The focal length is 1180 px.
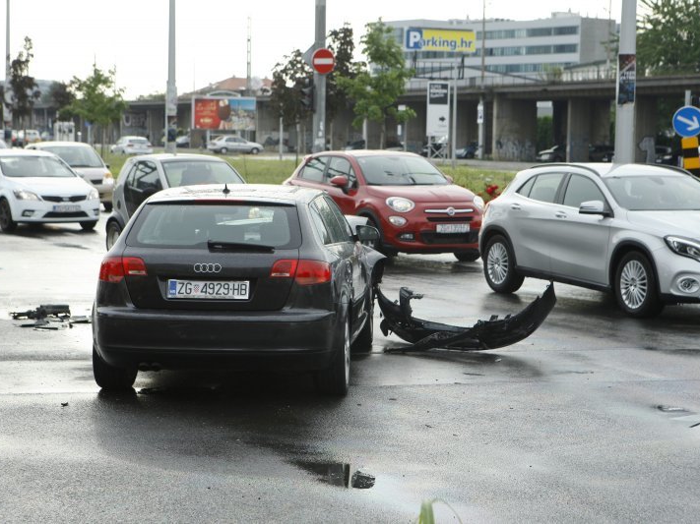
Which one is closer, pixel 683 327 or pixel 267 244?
pixel 267 244

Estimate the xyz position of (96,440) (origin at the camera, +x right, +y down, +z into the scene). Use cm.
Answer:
(-137, 97, 638)

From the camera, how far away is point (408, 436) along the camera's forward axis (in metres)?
6.58

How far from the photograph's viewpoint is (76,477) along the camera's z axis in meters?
5.61

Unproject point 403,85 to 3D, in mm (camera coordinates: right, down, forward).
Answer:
(2210, -7369, 49215)

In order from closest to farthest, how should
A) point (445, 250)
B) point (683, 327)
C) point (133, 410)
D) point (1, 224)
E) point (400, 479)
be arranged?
point (400, 479) → point (133, 410) → point (683, 327) → point (445, 250) → point (1, 224)

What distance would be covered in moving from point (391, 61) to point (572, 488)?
43630 millimetres

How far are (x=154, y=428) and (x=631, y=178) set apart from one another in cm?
760

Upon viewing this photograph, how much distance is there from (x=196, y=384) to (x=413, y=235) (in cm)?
879

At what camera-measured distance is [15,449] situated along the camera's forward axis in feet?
20.1

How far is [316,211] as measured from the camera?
8045 millimetres

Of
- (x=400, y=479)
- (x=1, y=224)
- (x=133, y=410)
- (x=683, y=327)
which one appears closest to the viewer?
(x=400, y=479)

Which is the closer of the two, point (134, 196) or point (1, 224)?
point (134, 196)

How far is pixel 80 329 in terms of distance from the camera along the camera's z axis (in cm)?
1045

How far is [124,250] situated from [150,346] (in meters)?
0.67

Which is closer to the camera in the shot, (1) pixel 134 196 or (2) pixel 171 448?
(2) pixel 171 448

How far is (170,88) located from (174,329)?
2633 cm

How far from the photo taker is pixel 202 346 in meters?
7.09

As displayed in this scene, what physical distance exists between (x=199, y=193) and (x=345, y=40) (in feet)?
154

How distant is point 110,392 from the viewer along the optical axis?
25.4 feet

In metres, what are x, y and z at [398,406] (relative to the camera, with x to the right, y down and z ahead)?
(0.30, 0.91, 7.42)

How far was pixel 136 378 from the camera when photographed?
326 inches

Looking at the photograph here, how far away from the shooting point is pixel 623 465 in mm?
5957
